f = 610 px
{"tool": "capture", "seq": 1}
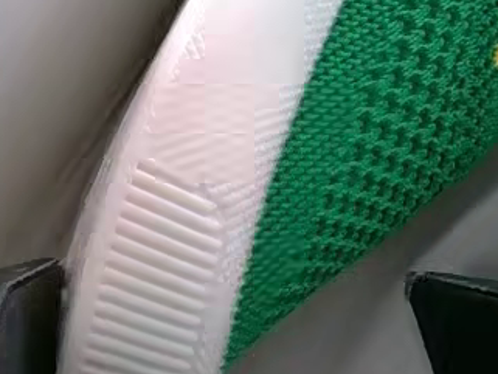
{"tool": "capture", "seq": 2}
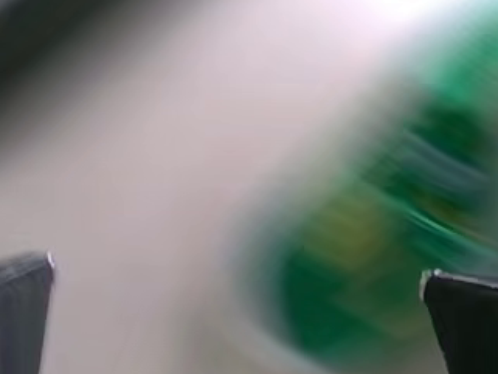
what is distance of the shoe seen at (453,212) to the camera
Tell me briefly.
16.2 centimetres from the camera.
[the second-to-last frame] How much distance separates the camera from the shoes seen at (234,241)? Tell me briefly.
Approximately 7.7 centimetres.
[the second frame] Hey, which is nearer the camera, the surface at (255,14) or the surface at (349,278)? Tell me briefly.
The surface at (349,278) is nearer the lens.
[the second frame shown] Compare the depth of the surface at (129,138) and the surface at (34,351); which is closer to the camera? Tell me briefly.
I'd say the surface at (34,351).
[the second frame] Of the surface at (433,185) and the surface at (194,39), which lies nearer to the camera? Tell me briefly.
That's the surface at (433,185).
